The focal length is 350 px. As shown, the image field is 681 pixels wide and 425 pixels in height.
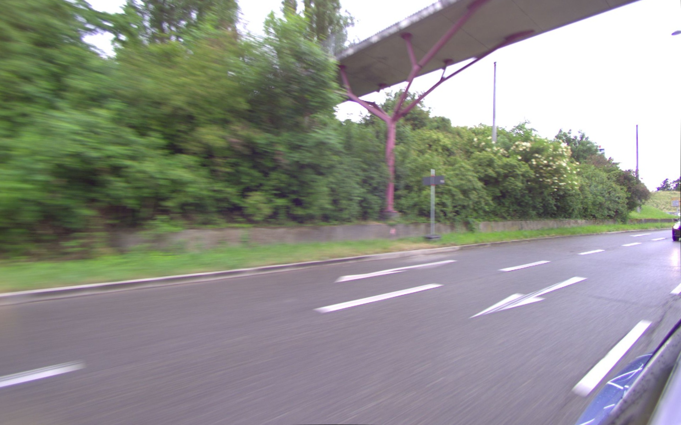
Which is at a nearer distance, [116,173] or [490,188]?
[116,173]

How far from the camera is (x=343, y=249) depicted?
35.5 ft

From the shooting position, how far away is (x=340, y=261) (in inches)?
386

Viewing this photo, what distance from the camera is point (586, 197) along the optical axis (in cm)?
2461

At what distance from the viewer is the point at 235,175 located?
11469mm

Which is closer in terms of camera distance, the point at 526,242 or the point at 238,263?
the point at 238,263

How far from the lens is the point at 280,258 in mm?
9035

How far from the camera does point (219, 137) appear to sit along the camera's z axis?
33.6ft

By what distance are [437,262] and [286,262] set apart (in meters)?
4.34

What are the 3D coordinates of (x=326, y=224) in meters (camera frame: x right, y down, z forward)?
(-0.34, 0.54, 12.70)

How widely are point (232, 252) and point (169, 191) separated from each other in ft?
8.74

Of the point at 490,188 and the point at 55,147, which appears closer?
the point at 55,147

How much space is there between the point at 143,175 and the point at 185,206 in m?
2.46

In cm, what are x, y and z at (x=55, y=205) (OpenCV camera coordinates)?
(-640, -7, 803)

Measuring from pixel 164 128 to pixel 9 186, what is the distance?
4.09m

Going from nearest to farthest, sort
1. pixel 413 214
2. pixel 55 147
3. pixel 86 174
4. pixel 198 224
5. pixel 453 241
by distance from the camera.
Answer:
pixel 55 147 → pixel 86 174 → pixel 198 224 → pixel 453 241 → pixel 413 214

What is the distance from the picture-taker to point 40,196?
8.24m

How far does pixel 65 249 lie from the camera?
8057 millimetres

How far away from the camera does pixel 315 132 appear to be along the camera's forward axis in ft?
34.3

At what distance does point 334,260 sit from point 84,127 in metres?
6.77

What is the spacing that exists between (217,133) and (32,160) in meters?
4.21

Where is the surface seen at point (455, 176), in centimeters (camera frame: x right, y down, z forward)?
(616, -161, 1815)

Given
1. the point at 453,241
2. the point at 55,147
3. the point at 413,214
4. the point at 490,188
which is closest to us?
the point at 55,147
